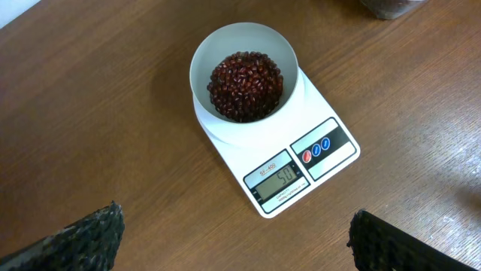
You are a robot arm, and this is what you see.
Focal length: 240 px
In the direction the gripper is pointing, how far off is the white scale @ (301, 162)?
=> 193 millimetres
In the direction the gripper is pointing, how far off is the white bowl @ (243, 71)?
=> 232 millimetres
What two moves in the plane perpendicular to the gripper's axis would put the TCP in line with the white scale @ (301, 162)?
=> 78 millimetres right, then 95 millimetres down
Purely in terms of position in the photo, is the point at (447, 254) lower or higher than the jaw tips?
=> Lower
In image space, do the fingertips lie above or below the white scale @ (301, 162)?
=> Below
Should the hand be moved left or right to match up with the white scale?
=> Right
